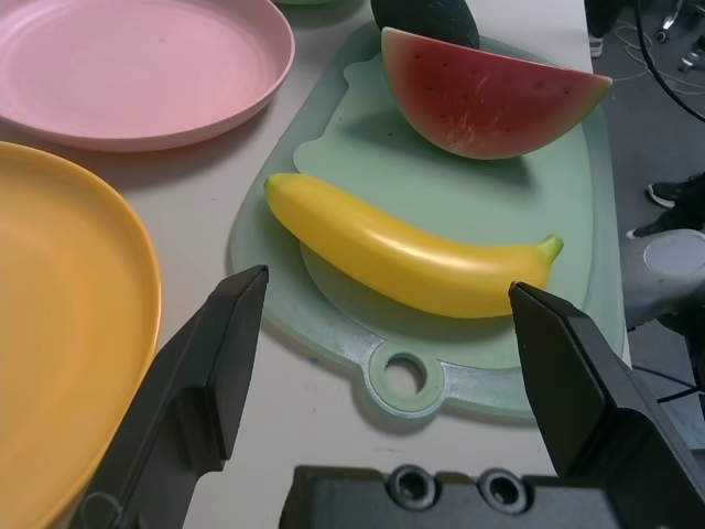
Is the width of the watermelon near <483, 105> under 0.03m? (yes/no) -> No.
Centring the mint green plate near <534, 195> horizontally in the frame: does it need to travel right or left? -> Left.
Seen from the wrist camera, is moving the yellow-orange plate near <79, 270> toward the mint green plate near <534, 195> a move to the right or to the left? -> Right.
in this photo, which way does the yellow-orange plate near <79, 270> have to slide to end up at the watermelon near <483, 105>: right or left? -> Right.
